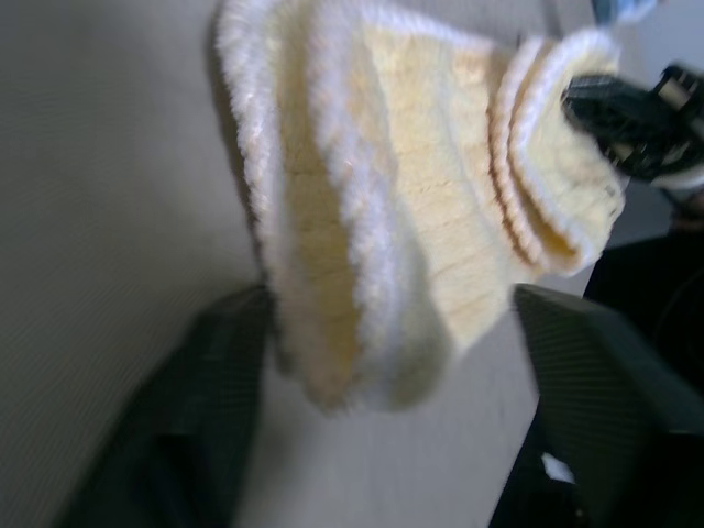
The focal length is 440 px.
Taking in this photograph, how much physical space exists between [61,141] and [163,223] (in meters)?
0.02

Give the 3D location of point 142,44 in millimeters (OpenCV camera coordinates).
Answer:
(-42, -45, 86)

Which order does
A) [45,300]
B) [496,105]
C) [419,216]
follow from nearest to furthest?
[45,300] < [419,216] < [496,105]

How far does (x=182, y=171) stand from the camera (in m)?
0.09

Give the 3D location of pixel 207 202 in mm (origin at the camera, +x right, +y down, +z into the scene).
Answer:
(-30, -13, 91)

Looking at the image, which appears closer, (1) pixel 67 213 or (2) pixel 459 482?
(1) pixel 67 213

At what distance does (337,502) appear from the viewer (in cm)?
11.1

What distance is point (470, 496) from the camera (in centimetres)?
16.7

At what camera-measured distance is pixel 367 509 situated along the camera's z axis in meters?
0.12

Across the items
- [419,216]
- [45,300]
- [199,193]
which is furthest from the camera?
[419,216]

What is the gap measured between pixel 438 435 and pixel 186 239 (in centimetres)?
11.1

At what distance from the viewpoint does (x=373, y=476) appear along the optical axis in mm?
124

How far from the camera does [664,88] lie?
0.25m

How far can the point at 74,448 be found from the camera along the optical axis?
70 mm

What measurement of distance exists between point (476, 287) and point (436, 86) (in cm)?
7.0

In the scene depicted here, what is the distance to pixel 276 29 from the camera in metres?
0.10

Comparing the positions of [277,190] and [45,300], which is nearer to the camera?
[45,300]

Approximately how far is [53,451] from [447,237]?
0.373 ft

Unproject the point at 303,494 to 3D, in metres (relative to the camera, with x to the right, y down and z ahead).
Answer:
(-0.011, 0.054, 0.102)

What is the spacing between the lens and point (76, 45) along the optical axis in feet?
0.25

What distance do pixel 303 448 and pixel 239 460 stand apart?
3.1 cm

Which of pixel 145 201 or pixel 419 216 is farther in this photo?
pixel 419 216

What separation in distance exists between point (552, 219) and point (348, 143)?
0.14 meters
